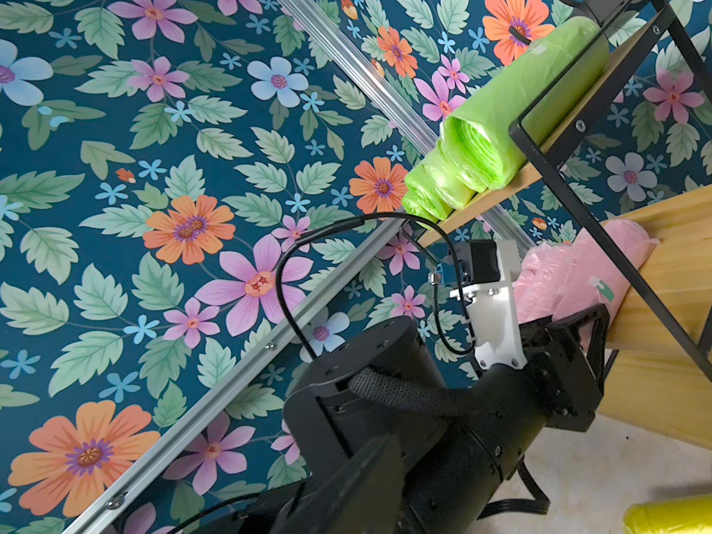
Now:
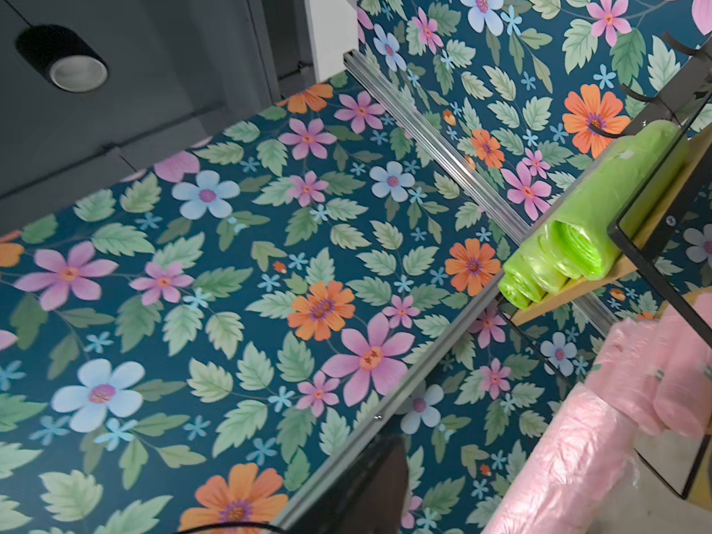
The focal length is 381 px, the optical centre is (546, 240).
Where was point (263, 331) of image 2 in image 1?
[108, 251]
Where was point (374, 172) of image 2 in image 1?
[253, 68]
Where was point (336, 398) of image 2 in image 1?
[217, 328]
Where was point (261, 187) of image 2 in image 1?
[88, 71]
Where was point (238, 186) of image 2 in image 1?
[50, 65]
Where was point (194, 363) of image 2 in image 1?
[6, 288]
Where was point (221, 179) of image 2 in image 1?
[20, 54]
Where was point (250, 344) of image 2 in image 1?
[90, 267]
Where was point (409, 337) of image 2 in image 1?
[307, 262]
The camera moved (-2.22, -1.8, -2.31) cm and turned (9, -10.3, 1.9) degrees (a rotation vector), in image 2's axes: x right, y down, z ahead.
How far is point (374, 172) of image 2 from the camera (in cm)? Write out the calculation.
Match in image 1: (253, 68)
Lens distortion: small, but non-square pixels can throw off triangulation
Depth by eye ≈ 78.4 cm
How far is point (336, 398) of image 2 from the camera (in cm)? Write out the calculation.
Match in image 1: (217, 328)
Lens distortion: small, but non-square pixels can throw off triangulation
Depth by eye ≈ 63.2 cm
